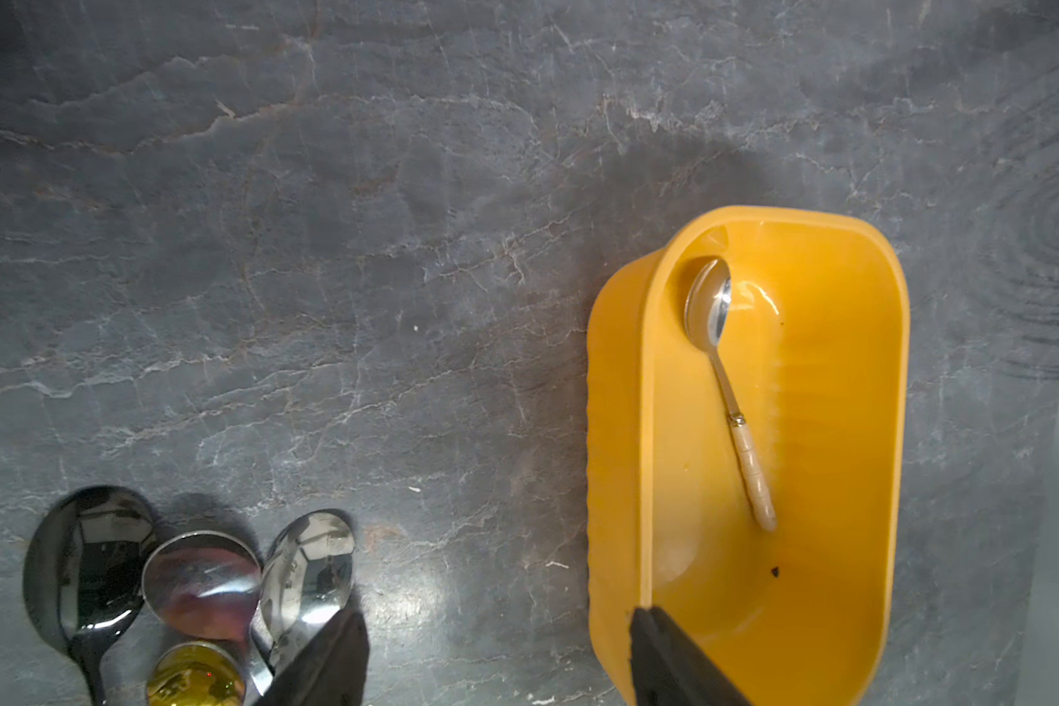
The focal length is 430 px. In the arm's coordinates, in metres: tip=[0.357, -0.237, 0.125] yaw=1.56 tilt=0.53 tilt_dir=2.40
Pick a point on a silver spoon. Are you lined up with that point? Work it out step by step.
Silver spoon: at (308, 569)
Going straight down, the gripper lands at: (409, 478)
Offset right in the image ≈ -0.046 m
Offset up in the image ≈ -0.034 m
Image right, in the arm's axes = (cos(yaw), sin(yaw)) = (cos(1.56), sin(1.56)) = (0.011, 1.000)
Image up, in the arm's axes = (-sin(yaw), cos(yaw)) = (-1.000, 0.011)
Move = offset right × image right + offset up × image up = -0.046 × (0.011, 1.000) + (-0.034) × (-1.000, 0.011) = (0.033, -0.046) m
Target = tip + move = (0.357, -0.237) + (0.033, -0.046) = (0.390, -0.283) m
Distance to move = √(0.033² + (-0.046)²) = 0.057 m
Lined up (within 0.02 m)? 0.057 ≥ 0.02, so no
